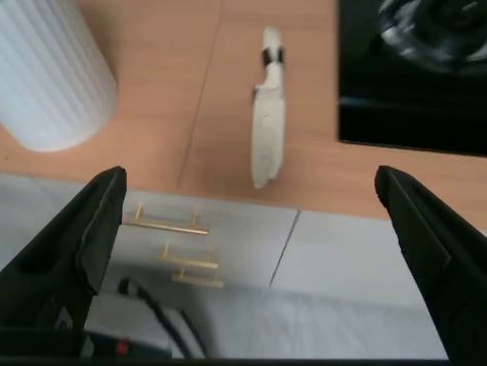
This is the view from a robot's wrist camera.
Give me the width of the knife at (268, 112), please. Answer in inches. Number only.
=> 1.7
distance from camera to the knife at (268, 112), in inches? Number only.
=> 17.0
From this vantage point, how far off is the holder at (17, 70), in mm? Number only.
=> 325
